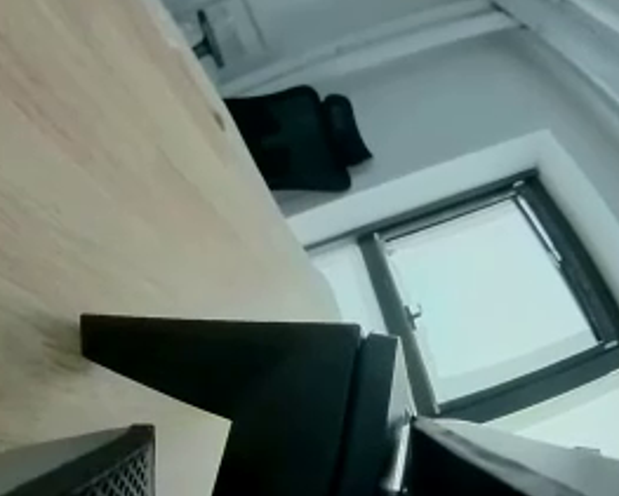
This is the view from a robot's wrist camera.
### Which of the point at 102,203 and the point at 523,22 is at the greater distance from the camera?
The point at 523,22 lies farther out.

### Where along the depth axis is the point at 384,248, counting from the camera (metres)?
Roughly 1.71 m.

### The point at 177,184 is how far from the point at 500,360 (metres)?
Somewhere around 1.50 m.

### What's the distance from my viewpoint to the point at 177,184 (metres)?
It's 0.23 m away.

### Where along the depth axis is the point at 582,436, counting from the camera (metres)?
1.12 m.

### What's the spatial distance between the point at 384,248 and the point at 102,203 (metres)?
My estimate is 1.63 m.

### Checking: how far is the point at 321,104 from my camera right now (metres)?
Its depth is about 1.53 m.

